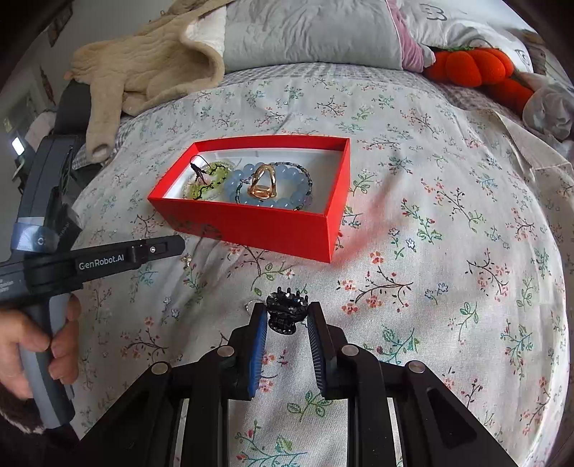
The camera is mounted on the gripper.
What's the camera's distance to the point at (199, 194), in cm?
Answer:
19.3
How far away does the point at (137, 127) sit from the point where this was shot, in cm?
Answer:
48.4
With the point at (274, 296) as zero, what's the depth of the point at (122, 276), in cm?
Answer:
8.8
Farther one, the point at (242, 122) or the point at (295, 406)?
Answer:
point at (242, 122)
Find the distance between the point at (167, 219) and the camera. In cm, please.
Answer:
20.9
